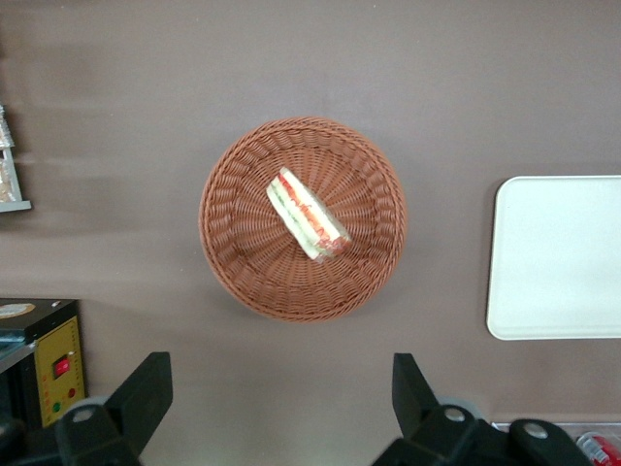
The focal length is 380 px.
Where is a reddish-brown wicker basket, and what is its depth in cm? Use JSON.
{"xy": [257, 259], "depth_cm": 58.6}
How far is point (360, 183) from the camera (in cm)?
56.3
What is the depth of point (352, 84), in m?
0.553
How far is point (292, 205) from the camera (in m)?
0.499
